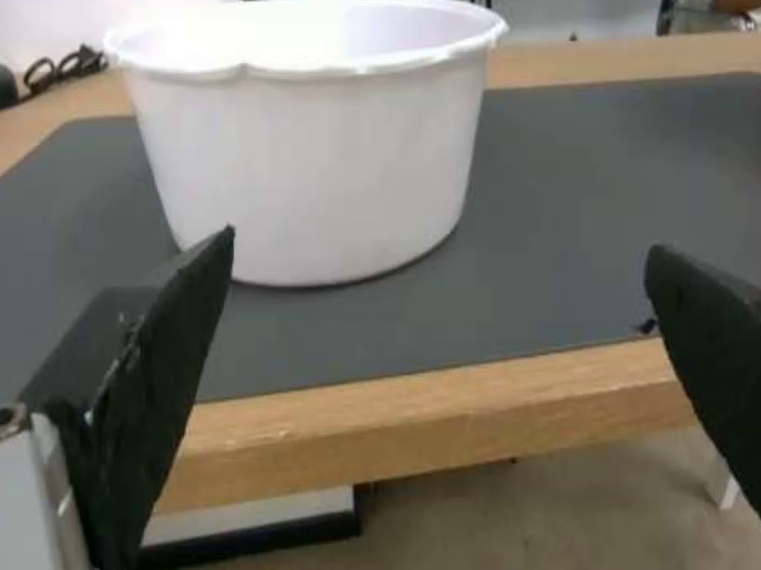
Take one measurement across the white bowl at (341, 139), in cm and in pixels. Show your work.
Actual size ≈ 17.7 cm
Edge pixels: (147, 151), (475, 131)
Apparent size = sqrt((475 - 147)^2 + (151 - 131)^2) = 329 px
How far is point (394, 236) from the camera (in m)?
0.29
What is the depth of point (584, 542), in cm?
112.0
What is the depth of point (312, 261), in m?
0.28
